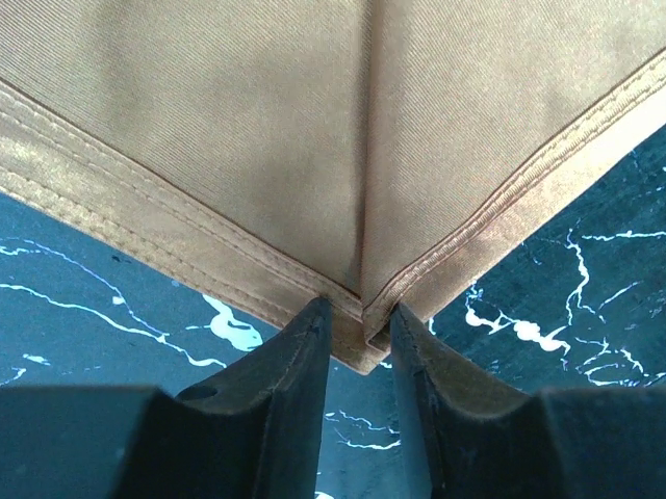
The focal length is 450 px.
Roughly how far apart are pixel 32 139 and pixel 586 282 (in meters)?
0.18

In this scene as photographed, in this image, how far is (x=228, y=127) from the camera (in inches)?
4.41

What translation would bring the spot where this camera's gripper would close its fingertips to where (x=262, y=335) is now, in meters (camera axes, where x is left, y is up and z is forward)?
(0.032, -0.010, 0.007)

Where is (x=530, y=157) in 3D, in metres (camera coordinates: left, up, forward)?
(-0.055, 0.025, 0.121)

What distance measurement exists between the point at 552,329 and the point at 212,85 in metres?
0.15

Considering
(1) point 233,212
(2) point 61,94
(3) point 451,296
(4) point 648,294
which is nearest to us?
(2) point 61,94

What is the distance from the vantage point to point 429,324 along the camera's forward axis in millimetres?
164

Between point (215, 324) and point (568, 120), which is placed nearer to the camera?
point (568, 120)

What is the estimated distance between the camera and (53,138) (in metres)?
0.11

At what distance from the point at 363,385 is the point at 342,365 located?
0.02 m

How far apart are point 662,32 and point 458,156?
58 millimetres

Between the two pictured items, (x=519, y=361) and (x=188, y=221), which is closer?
(x=188, y=221)

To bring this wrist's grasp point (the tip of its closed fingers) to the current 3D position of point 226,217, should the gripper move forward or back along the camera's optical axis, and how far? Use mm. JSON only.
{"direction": "back", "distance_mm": 24}

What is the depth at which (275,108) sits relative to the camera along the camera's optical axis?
0.11 metres

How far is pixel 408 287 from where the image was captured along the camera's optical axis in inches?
5.49

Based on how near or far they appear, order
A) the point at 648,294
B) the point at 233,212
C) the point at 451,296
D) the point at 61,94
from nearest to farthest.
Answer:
the point at 61,94 < the point at 233,212 < the point at 451,296 < the point at 648,294

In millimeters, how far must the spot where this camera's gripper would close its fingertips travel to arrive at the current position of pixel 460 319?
43

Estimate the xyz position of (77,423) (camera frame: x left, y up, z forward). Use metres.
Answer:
(0.018, -0.012, 0.033)

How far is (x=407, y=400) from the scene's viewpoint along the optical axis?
9.4cm

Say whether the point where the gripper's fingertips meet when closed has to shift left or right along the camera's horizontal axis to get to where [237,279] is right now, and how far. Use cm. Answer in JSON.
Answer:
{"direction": "left", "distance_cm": 3.6}

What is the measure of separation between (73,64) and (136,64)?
0.01 metres

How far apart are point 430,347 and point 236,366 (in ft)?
0.14

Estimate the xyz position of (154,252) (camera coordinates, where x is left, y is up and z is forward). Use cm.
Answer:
(4.8, -0.1, 12.6)

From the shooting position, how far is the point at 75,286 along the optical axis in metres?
0.14

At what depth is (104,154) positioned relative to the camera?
4.42 inches

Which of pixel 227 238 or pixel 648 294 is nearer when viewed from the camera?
pixel 227 238

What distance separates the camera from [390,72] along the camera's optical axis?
0.346 ft
